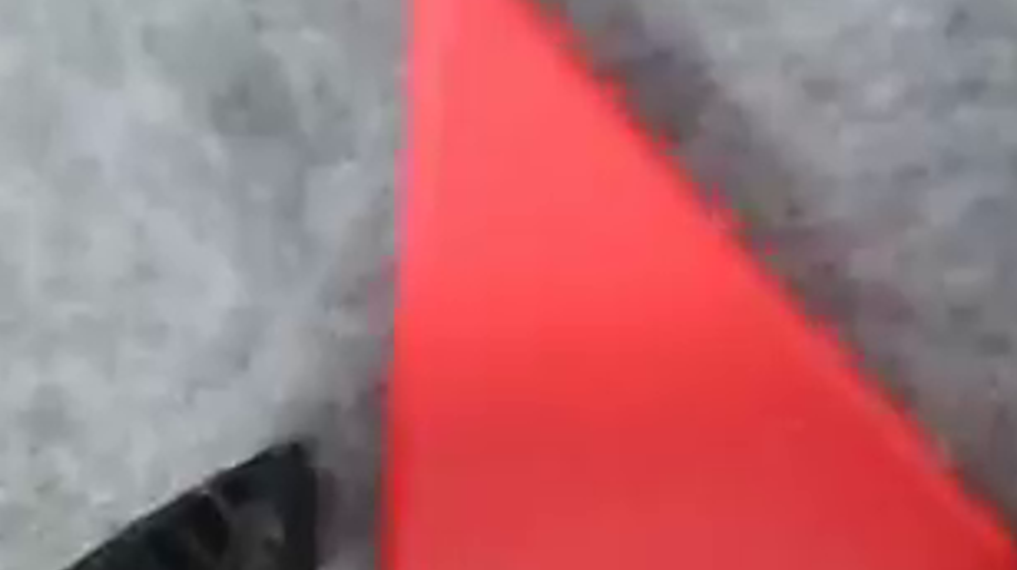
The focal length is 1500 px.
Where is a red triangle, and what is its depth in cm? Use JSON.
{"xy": [677, 561], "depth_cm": 10.8}
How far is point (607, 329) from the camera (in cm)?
10.1
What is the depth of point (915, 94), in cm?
9.8
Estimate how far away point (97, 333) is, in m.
0.11
